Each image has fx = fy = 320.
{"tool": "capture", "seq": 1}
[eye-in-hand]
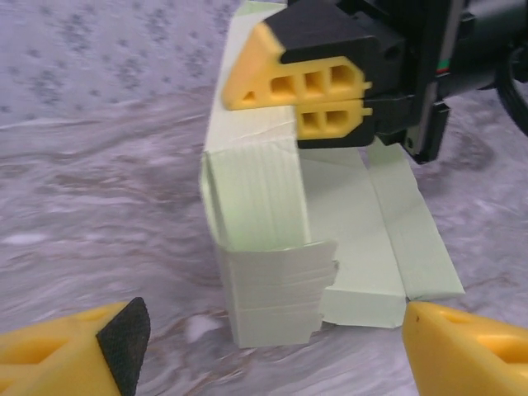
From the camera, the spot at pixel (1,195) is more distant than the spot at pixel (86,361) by 0.252 m.
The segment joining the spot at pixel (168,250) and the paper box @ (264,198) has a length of 0.176 m.
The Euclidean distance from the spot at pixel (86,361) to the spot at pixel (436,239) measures 0.264 m.
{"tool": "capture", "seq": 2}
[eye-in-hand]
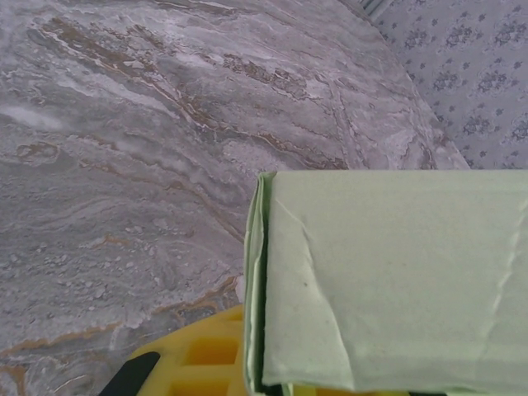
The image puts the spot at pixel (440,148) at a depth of 0.581 m.
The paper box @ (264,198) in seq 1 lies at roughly 0.121 m from the camera.
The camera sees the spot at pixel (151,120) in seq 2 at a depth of 0.254 m.
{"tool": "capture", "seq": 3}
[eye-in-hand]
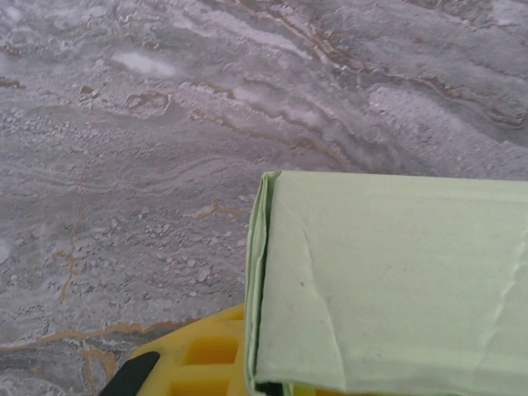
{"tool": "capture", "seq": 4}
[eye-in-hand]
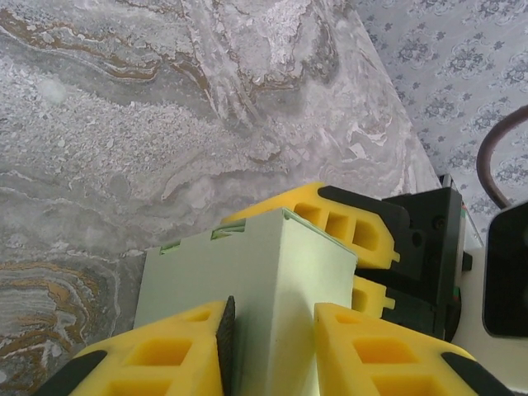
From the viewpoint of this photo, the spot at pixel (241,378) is 0.086 m away.
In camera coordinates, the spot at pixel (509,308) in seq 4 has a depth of 0.102 m.
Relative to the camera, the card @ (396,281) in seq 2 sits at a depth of 0.053 m.
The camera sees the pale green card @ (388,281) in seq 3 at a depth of 0.051 m.
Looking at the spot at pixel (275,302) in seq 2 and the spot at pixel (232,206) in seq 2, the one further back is the spot at pixel (232,206) in seq 2.
